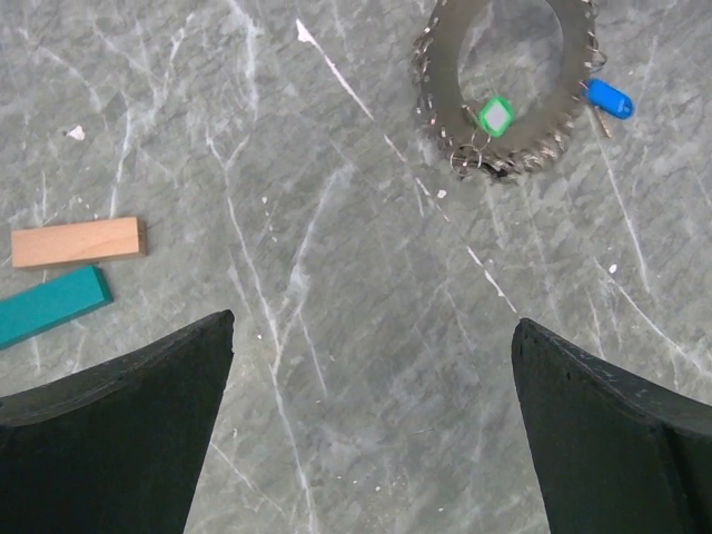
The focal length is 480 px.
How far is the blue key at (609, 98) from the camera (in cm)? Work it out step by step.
Actual size ≈ 4.3 cm
Edges: (587, 86), (632, 112)
Apparent size = √((632 - 587)² + (112 - 86)²) = 52 px
Distance from the camera = focal length × actual size / apparent size = 480 × 4.3 / 52 = 39.7 cm
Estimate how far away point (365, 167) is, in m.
0.353
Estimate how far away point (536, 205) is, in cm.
36.5
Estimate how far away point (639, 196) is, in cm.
37.9
